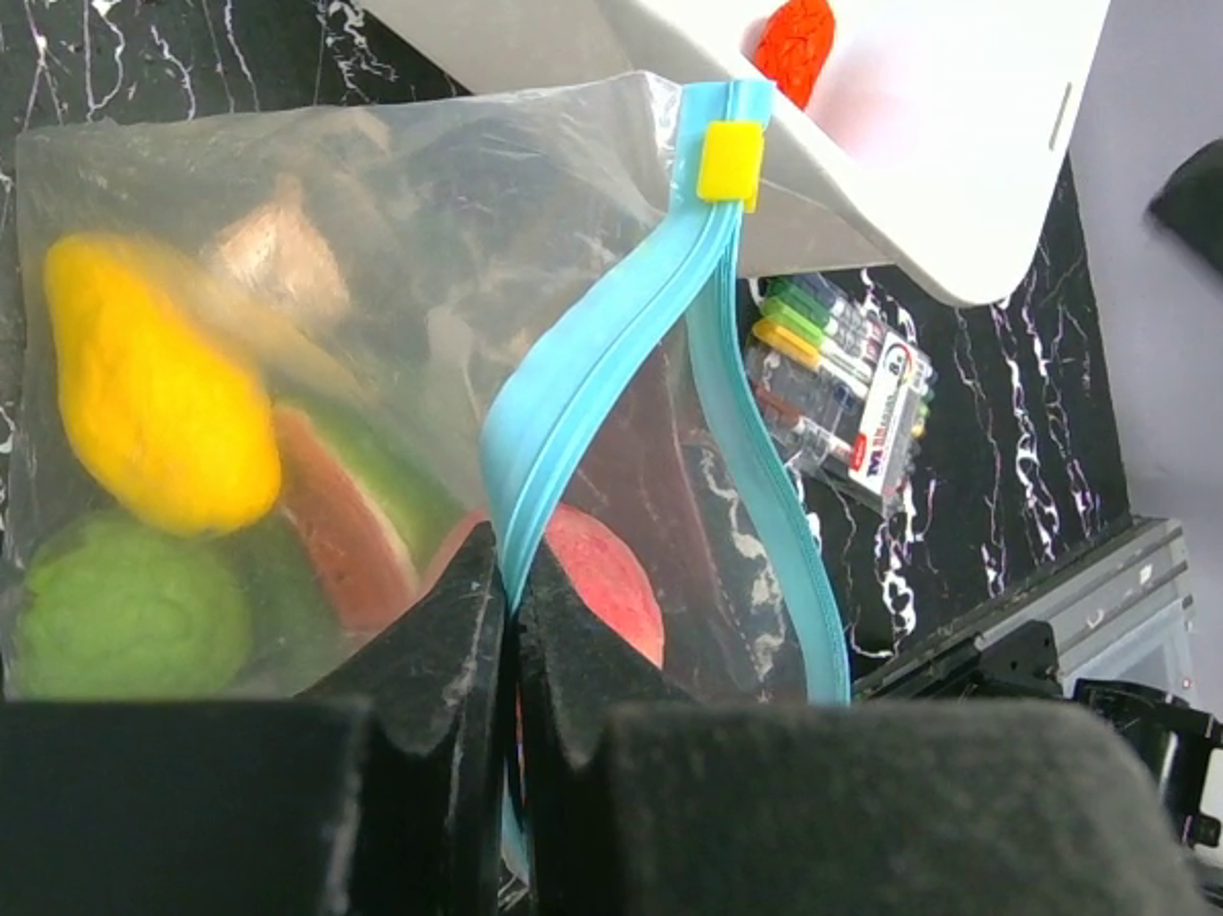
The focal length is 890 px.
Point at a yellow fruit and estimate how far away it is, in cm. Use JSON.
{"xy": [166, 410], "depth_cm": 26.6}
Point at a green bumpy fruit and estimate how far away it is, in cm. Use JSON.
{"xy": [132, 630], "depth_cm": 26.8}
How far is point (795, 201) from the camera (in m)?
0.34
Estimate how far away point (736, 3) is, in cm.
47.7
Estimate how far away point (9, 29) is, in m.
0.31
